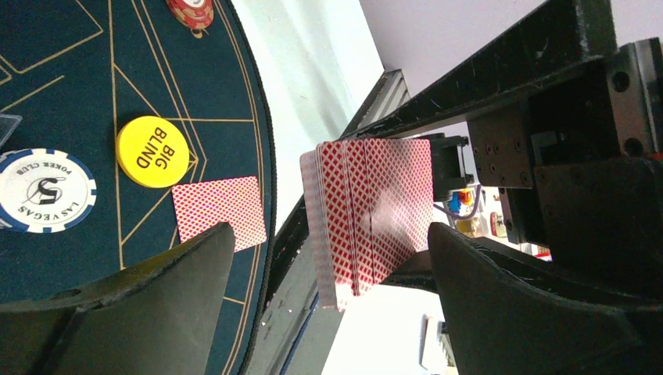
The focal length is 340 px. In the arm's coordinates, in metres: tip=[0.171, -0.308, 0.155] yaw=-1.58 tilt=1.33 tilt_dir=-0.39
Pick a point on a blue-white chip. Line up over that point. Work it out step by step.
Blue-white chip: pixel (47, 180)
Where the gripper would land: (328, 228)
Offset right in the picture ≈ -0.070 m
Offset up in the picture ≈ 0.023 m
Picture right, in the arm's axes = (cos(yaw), sin(yaw)) = (cos(-1.58), sin(-1.58)) = (-0.009, -1.000)
Picture up, in the arm's axes = (-sin(yaw), cos(yaw)) = (1.000, -0.009)
Move = offset right × picture right + offset up × picture up = -0.070 × (-0.009, -1.000) + 0.023 × (1.000, -0.009) = (0.024, 0.070) m
Target = tip + move = (0.171, -0.308) + (0.024, 0.070) = (0.195, -0.238) m
Length of the move = √(0.024² + 0.070²) = 0.074 m
Lined up to begin with (within 0.02 m)? 0.074 ≥ 0.02, so no
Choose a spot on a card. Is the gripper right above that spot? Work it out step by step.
Card: pixel (217, 201)
Where the gripper would land: (328, 228)
Offset right in the picture ≈ 0.053 m, after correcting for the viewing angle (in raw pixels, the point is left of the landing spot)
Offset up in the picture ≈ 0.037 m
Picture right, in the arm's axes = (cos(yaw), sin(yaw)) = (cos(-1.58), sin(-1.58)) = (-0.009, -1.000)
Picture up, in the arm's axes = (-sin(yaw), cos(yaw)) = (1.000, -0.009)
Move = offset right × picture right + offset up × picture up = 0.053 × (-0.009, -1.000) + 0.037 × (1.000, -0.009) = (0.037, -0.053) m
Target = tip + move = (0.171, -0.308) + (0.037, -0.053) = (0.208, -0.361) m
Length of the move = √(0.037² + (-0.053)²) = 0.065 m
Lined up (within 0.02 m)? 0.065 ≥ 0.02, so no
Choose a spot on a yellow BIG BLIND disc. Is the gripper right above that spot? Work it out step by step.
Yellow BIG BLIND disc: pixel (150, 144)
Where the gripper would land: (328, 228)
Offset right in the picture ≈ -0.012 m
Offset up in the picture ≈ 0.065 m
Picture right, in the arm's axes = (cos(yaw), sin(yaw)) = (cos(-1.58), sin(-1.58)) = (-0.009, -1.000)
Picture up, in the arm's axes = (-sin(yaw), cos(yaw)) = (1.000, -0.009)
Move = offset right × picture right + offset up × picture up = -0.012 × (-0.009, -1.000) + 0.065 × (1.000, -0.009) = (0.065, 0.011) m
Target = tip + move = (0.171, -0.308) + (0.065, 0.011) = (0.236, -0.297) m
Length of the move = √(0.065² + 0.011²) = 0.066 m
Lined up (within 0.02 m)? 0.066 ≥ 0.02, so no
